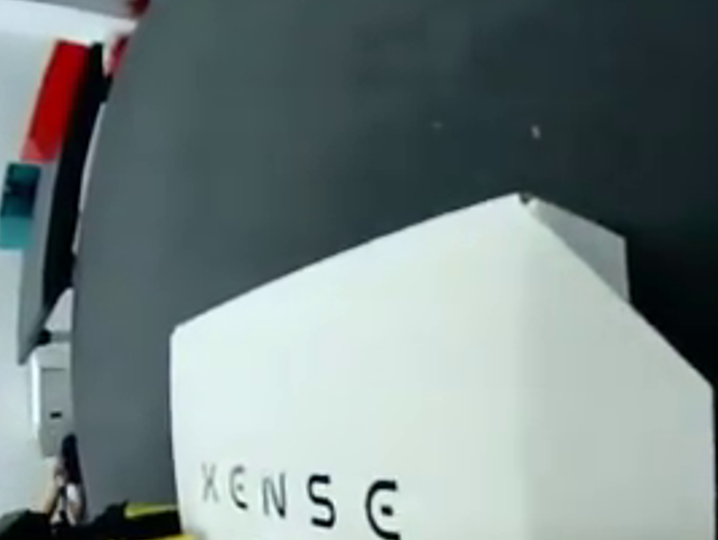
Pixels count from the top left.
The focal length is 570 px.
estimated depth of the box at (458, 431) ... 11.3 centimetres
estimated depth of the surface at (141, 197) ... 49.6 centimetres
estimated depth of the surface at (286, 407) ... 16.8 centimetres
